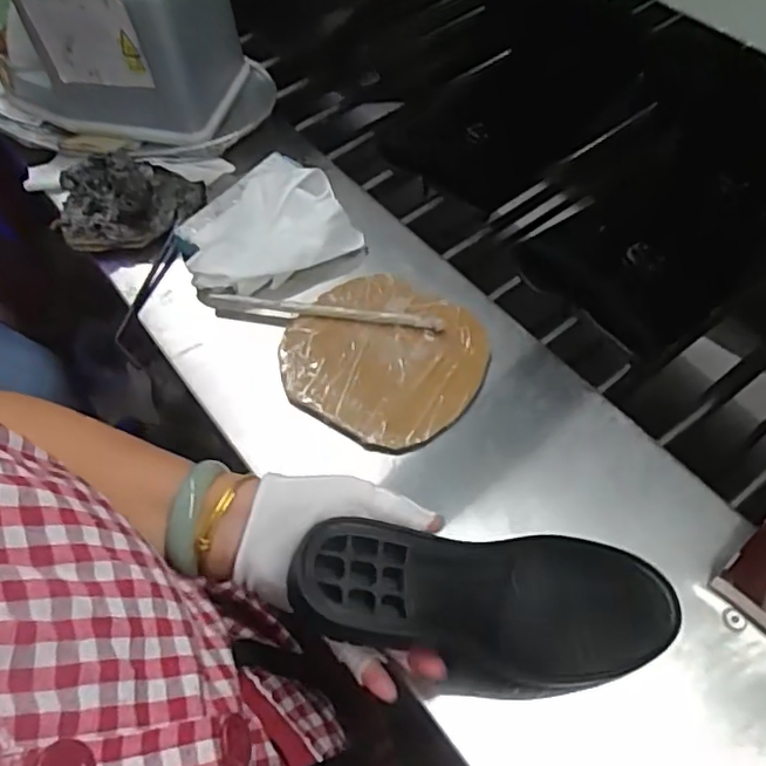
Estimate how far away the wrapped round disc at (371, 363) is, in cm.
53.8
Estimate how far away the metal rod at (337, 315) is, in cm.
55.9
